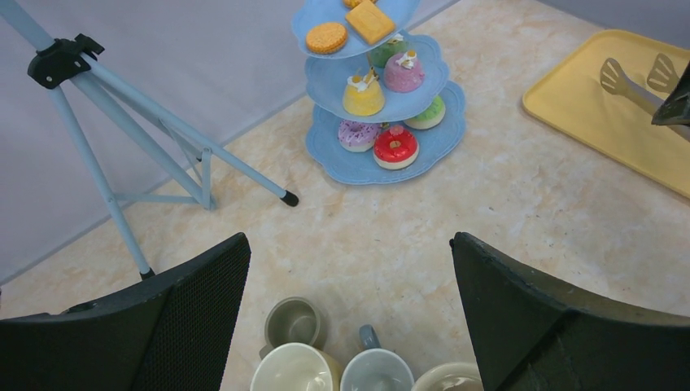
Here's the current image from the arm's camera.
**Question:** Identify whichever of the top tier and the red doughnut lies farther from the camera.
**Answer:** The red doughnut

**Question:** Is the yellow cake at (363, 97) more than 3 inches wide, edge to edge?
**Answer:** No

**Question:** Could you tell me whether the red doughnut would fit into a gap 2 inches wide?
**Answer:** No

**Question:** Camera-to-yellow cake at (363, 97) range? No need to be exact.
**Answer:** Approximately 18 inches

